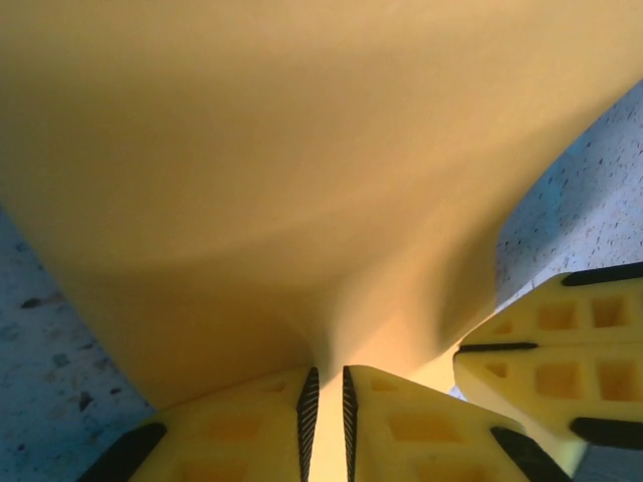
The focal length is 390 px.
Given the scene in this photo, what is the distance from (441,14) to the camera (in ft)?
0.234

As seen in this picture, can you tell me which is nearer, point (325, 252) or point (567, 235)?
point (325, 252)

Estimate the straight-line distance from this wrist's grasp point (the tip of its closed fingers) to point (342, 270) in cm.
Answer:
3.1

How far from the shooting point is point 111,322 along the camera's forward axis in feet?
0.186

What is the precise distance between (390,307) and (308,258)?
1.28 inches

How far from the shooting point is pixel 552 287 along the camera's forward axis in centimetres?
11.3

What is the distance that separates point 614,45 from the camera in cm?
11.8

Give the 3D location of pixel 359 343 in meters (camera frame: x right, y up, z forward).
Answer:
(0.009, -0.025, 0.094)

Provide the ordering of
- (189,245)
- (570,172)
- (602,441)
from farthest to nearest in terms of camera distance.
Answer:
(570,172) → (602,441) → (189,245)

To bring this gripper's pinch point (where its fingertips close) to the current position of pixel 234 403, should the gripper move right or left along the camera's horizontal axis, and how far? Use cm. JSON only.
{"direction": "left", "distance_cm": 1.7}

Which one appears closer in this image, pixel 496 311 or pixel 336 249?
pixel 336 249

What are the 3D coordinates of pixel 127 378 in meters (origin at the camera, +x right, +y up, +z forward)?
(-0.032, -0.023, 0.064)

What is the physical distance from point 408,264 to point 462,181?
2.4cm

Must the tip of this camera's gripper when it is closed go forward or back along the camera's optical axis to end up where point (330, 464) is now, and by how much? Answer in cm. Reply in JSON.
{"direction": "forward", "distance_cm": 1.8}

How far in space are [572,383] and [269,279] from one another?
0.079 m

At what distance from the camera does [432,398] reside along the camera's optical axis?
0.071 m

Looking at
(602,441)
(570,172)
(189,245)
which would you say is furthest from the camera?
(570,172)

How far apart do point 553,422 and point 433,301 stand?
3.9 cm

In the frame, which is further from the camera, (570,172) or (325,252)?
(570,172)

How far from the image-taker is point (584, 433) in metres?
0.082

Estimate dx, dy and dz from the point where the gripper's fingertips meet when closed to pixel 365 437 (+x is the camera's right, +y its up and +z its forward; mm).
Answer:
(6, 3, -31)

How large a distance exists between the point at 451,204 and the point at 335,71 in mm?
48

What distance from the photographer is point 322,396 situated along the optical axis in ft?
0.314

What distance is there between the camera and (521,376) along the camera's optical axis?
0.099 meters

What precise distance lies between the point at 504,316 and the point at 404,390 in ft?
0.186

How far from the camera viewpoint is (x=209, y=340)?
6.6 centimetres

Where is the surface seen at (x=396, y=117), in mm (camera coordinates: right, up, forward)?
(14, 23, 73)
